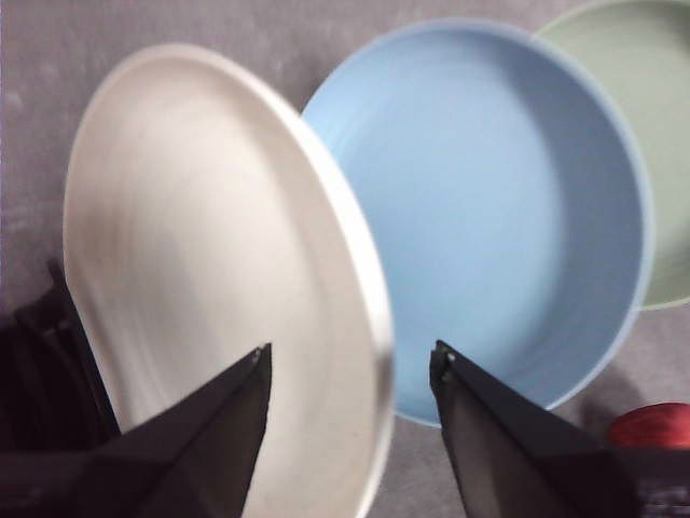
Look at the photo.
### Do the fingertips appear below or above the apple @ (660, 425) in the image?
Above.

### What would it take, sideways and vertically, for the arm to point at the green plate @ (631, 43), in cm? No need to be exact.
18 cm right, then 9 cm up.

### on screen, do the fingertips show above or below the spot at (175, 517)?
Above.

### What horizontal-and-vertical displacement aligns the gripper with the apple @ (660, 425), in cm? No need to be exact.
20 cm right, then 14 cm down.

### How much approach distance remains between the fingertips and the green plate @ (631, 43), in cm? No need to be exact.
23 cm.

